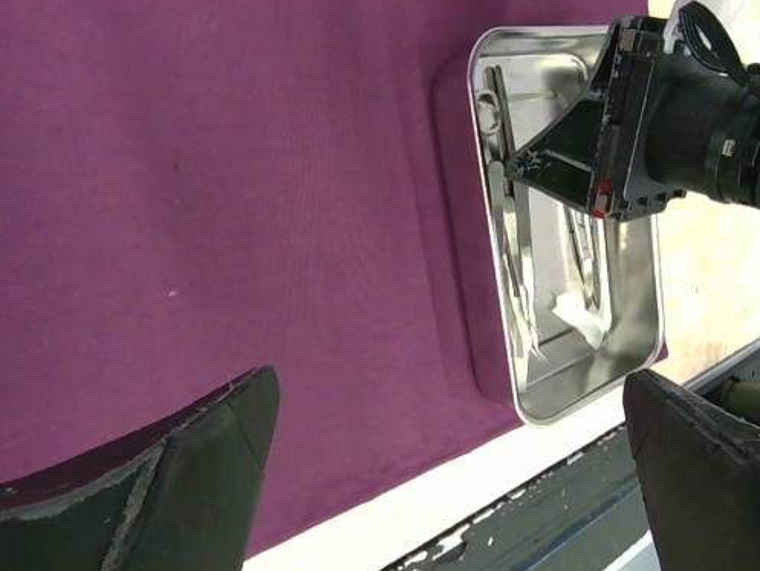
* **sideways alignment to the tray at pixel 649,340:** right 15.0 cm
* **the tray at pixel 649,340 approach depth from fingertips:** 19.4 cm
